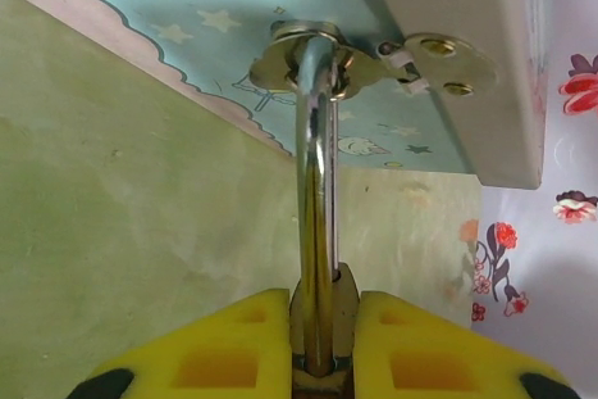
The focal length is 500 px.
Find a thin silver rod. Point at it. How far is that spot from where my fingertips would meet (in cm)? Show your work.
Where the fingertips would meet: pixel (323, 288), depth ~ 9.5 cm
Thin silver rod: pixel (315, 73), depth ~ 6.9 cm
Forward = object depth - fingertip depth = 6.9 - 9.5 = -2.6 cm
Right of the fingertips ~ -0.1 cm
Down from the fingertips ~ -3.8 cm
Straight-line distance = sqrt(forward**2 + right**2 + down**2) = sqrt((-2.6)**2 + (-0.1)**2 + (-3.8)**2) = 4.6 cm
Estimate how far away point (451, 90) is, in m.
0.083
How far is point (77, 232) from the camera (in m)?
0.093
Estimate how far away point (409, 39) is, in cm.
7.0
